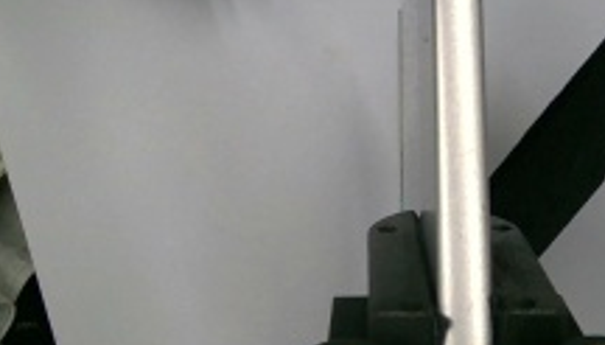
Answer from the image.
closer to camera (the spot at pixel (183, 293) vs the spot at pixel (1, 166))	the spot at pixel (183, 293)
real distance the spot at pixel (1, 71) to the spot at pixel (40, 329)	147mm
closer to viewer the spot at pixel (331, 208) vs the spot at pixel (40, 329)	the spot at pixel (331, 208)
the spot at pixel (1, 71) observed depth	326mm
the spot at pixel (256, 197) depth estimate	288mm
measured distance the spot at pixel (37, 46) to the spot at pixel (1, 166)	97mm
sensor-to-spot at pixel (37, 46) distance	325mm
